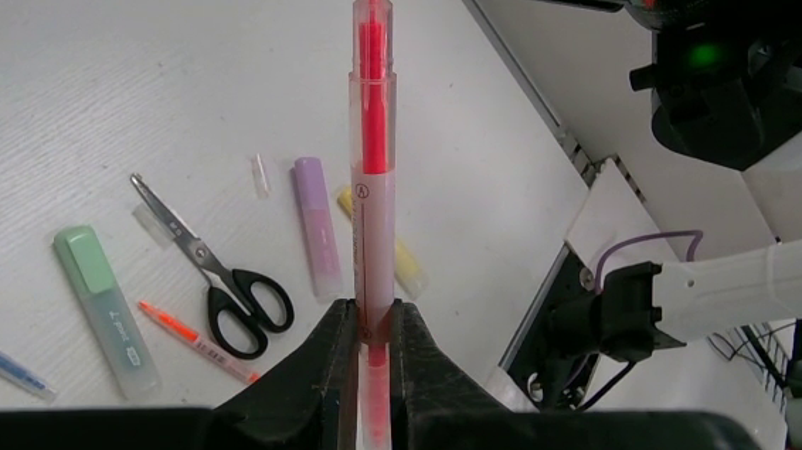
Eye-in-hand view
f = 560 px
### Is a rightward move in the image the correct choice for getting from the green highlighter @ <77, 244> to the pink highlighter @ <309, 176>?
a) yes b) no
a) yes

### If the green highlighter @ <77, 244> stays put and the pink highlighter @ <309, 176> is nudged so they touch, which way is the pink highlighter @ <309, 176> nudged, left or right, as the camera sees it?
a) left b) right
a) left

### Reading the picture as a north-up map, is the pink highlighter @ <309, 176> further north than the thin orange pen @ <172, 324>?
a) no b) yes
b) yes

